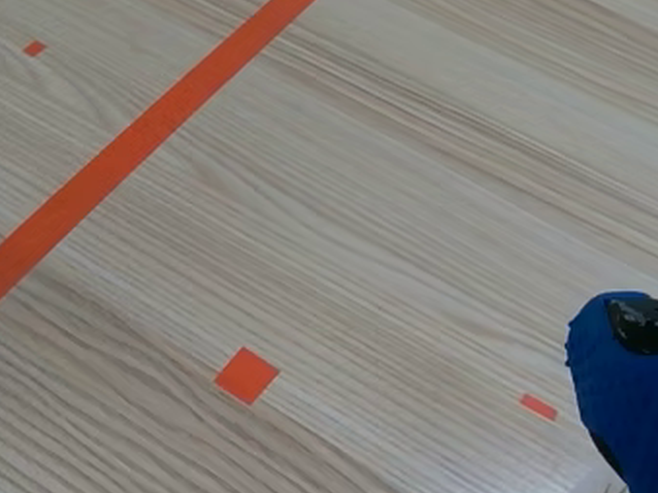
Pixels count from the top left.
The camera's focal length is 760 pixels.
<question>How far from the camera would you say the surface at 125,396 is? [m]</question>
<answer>0.300 m</answer>
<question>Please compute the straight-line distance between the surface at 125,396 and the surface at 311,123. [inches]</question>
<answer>6.7 in</answer>
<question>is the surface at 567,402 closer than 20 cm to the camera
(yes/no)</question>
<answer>no</answer>
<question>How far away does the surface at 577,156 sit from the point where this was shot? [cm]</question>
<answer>39.6 cm</answer>
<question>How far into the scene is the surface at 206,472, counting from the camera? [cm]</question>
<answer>28.6 cm</answer>
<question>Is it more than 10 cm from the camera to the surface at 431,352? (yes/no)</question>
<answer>yes</answer>
